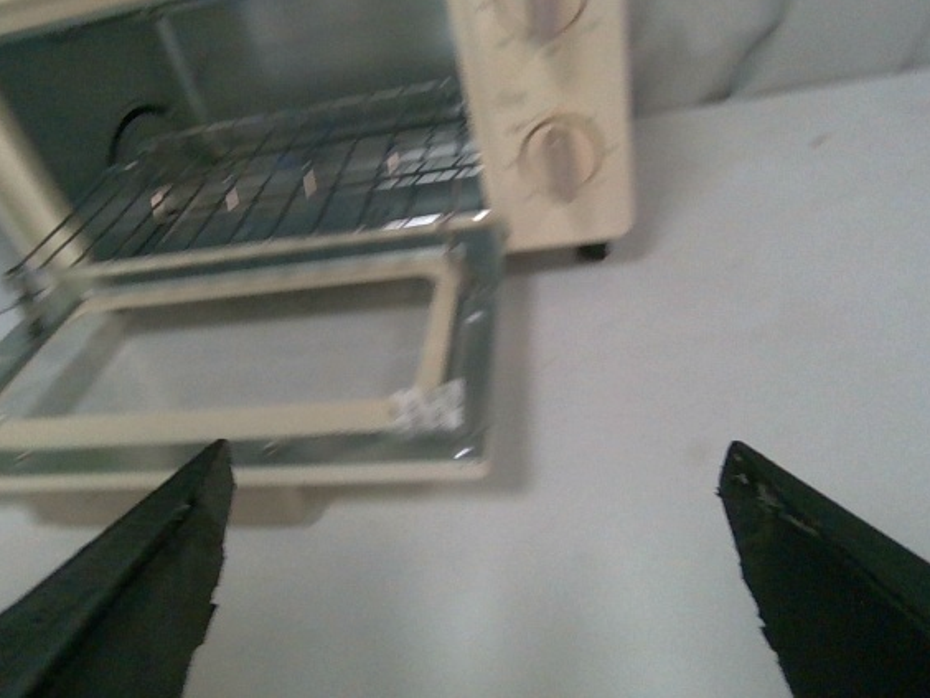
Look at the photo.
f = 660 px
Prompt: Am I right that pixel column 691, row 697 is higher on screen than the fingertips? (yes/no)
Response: No

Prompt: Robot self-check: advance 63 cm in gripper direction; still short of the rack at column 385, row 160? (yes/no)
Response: No

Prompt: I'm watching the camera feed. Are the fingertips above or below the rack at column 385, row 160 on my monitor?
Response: Below

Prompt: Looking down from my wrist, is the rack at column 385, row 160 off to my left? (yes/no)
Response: Yes

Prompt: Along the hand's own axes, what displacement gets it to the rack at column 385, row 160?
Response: Left by 2.6 cm, then down by 6.4 cm, then forward by 35.4 cm

